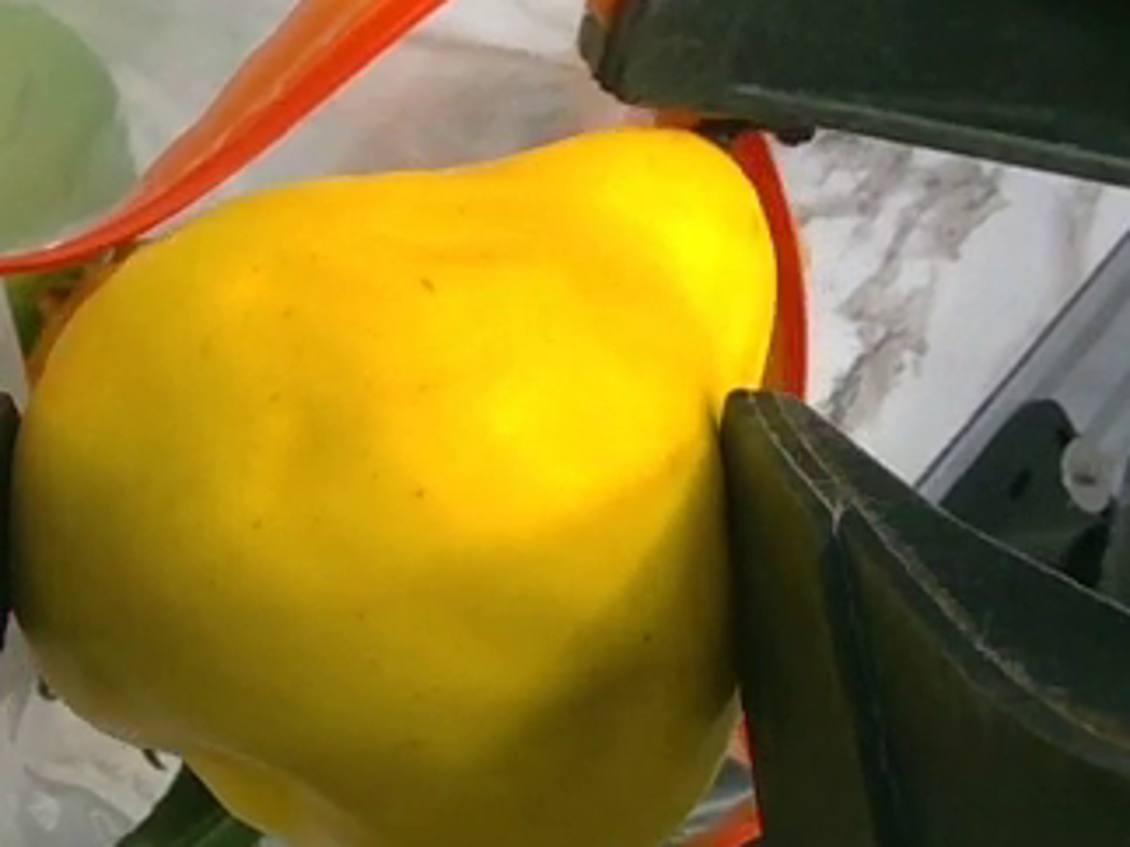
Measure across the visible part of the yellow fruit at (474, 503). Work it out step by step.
Physical size: about 6.1 cm
Opposite edges: (20, 459), (723, 528)
Size in pixels = sqrt((723 - 20)^2 + (528 - 459)^2) = 706 px
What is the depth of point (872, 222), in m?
0.576
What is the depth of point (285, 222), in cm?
13.3
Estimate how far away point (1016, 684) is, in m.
0.077
